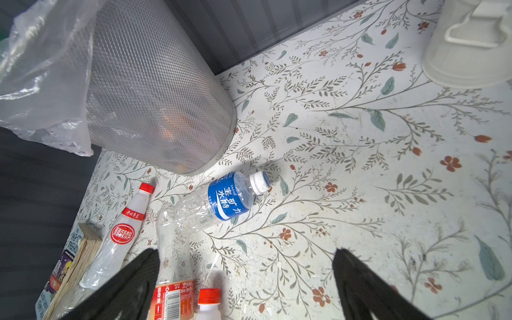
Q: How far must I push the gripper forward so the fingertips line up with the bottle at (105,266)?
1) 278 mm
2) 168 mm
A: 2)
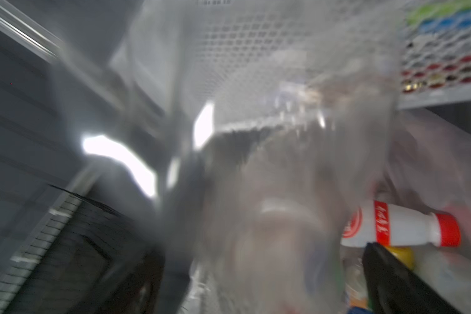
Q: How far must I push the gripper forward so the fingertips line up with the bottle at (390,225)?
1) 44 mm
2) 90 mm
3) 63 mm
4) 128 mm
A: 2)
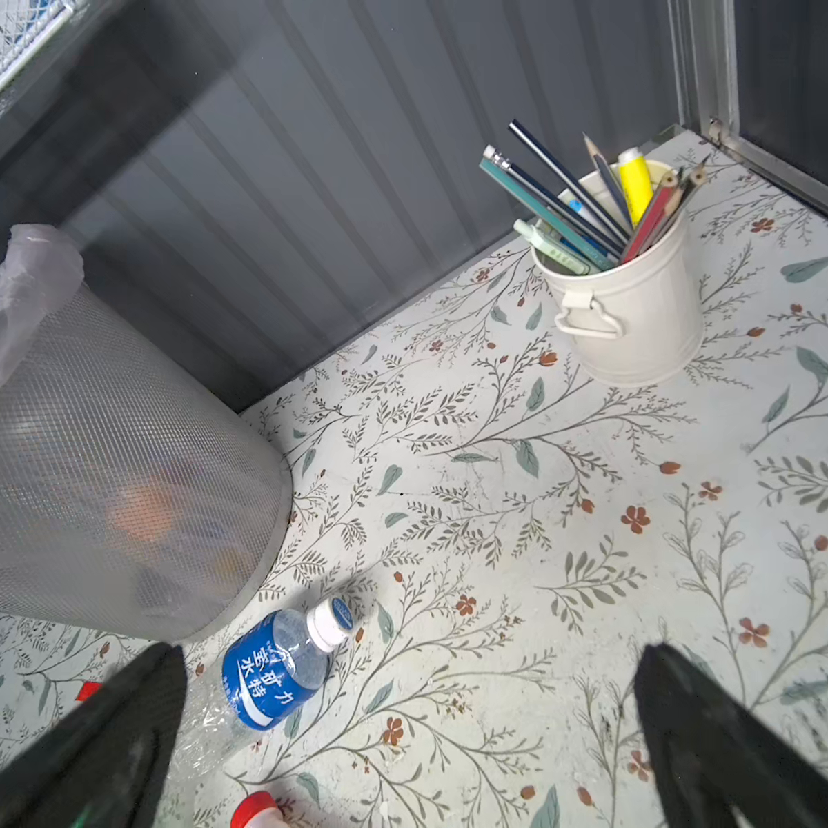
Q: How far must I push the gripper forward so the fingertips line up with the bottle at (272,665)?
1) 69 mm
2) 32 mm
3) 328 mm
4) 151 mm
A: 4)
